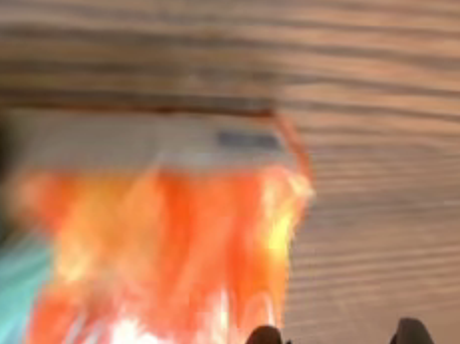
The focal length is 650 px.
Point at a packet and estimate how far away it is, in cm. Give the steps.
Pixel: (160, 197)
Endpoints: (38, 299), (283, 299)
Size in pixels = 283 − 38 = 245 px
Physical size ≈ 4.3 cm
Distance from the camera = focal length × physical size ÷ size in pixels = 650 × 4.3 ÷ 245 = 11.4 cm
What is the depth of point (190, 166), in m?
0.11
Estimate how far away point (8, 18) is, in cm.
10.9
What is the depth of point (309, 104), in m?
0.14
